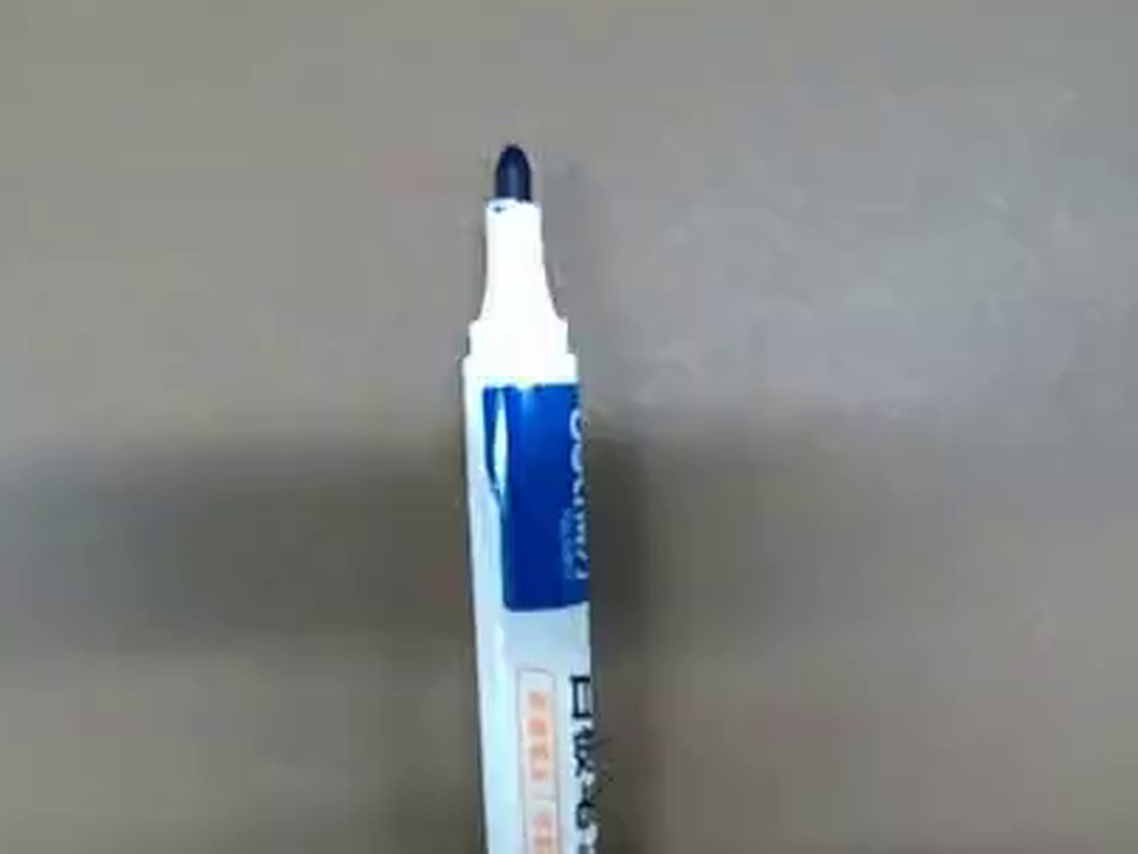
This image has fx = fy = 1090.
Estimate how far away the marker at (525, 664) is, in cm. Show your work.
True size: about 1.4 cm
Edges: (478, 667), (588, 662)
Size in the image = sqrt((588 - 478)^2 + (667 - 662)^2) = 110 px
Depth = focal length * true size / size in the image = 1090 * 1.4 / 110 = 13.9 cm
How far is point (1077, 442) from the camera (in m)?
0.15
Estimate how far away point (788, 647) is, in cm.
15.0
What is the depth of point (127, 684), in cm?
15.4
